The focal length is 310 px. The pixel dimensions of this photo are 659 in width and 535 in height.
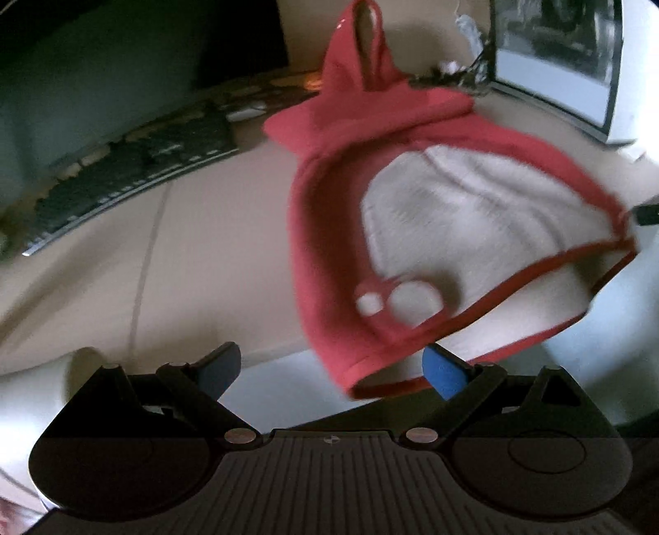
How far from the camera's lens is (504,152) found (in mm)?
300

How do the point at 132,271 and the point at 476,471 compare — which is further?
the point at 132,271

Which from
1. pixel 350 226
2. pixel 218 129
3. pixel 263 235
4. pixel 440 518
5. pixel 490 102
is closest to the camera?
pixel 440 518

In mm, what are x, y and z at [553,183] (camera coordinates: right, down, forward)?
(221, -84, 242)

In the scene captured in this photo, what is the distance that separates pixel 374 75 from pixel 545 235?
0.39 metres

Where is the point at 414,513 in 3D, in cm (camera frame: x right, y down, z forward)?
(1.4, 4.0, 3.7)

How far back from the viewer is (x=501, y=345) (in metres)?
0.17

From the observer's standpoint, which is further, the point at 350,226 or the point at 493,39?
the point at 493,39

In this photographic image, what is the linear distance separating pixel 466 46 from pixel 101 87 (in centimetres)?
78.1

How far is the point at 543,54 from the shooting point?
38.9cm

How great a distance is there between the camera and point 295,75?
1.743 ft

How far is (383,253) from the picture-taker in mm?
211

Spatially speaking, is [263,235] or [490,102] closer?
[263,235]

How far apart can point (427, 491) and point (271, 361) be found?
0.524 feet

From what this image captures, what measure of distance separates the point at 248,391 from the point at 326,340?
0.08 metres

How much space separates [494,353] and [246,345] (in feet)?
0.53

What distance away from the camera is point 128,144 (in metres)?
0.43

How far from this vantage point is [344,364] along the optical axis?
6.05 inches

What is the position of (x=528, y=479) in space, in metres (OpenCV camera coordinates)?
(0.037, 0.040, 0.039)

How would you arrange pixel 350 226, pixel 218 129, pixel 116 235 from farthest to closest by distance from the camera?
1. pixel 218 129
2. pixel 116 235
3. pixel 350 226

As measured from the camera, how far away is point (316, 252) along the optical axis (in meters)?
0.20

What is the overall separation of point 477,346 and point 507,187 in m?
0.17

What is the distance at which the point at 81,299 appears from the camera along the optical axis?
25.5 cm
